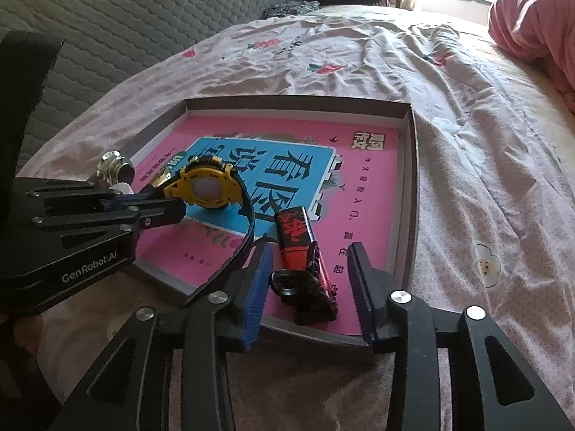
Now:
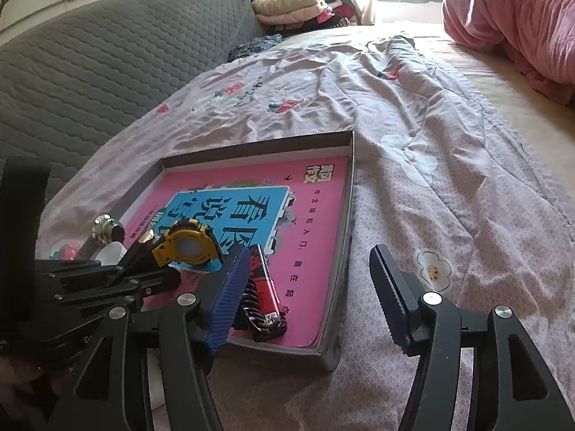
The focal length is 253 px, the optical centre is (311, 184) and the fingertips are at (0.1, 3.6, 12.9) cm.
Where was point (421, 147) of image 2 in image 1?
[469, 138]
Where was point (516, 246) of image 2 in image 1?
[557, 256]
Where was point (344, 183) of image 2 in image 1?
[397, 156]
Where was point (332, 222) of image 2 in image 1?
[386, 195]
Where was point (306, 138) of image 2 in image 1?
[357, 100]
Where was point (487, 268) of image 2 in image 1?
[532, 271]
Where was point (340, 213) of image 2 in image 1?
[394, 187]
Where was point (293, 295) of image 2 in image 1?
[342, 272]
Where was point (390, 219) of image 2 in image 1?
[447, 204]
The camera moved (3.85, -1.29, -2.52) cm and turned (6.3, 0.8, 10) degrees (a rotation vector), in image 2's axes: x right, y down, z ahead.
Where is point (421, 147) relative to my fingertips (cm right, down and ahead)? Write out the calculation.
Match in image 1: (469, 138)
Lens distortion: too large to triangulate
Depth by eye ≈ 28.1 cm
Right of the camera ≈ 13.1 cm
Down from the camera ≈ -4.4 cm
From the fingertips = (right, down, depth) − fingertips = (13.1, -4.4, 28.1) − (0.1, 3.6, 12.9) = (13.0, -8.0, 15.2) cm
Between the fingers? no
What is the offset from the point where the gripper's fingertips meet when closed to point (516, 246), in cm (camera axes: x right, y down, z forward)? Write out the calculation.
Match in image 1: (557, 256)
Lens distortion: too large to triangulate
Depth by eye ≈ 13.7 cm
Right of the camera ≈ 15.1 cm
Down from the camera ≈ 4.6 cm
From the fingertips = (right, down, depth) − fingertips = (15.1, 4.6, 13.7) − (0.1, 3.6, 12.9) = (15.0, 1.0, 0.8) cm
Between the fingers? no
